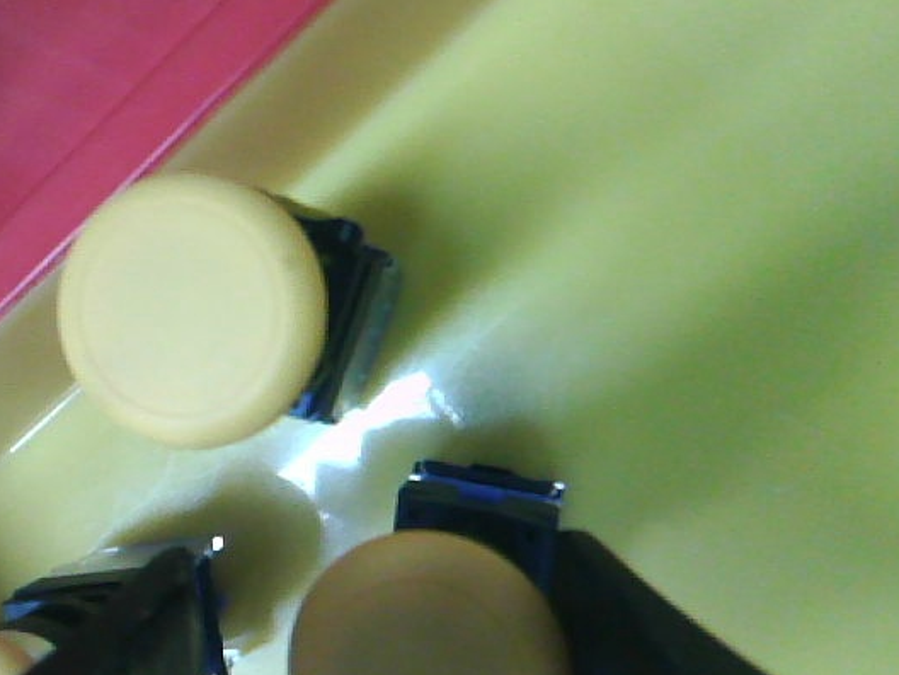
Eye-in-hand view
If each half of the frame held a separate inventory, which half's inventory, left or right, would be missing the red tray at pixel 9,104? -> Right.
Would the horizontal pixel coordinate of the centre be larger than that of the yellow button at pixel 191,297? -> Yes.
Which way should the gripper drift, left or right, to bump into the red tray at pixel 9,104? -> Left.
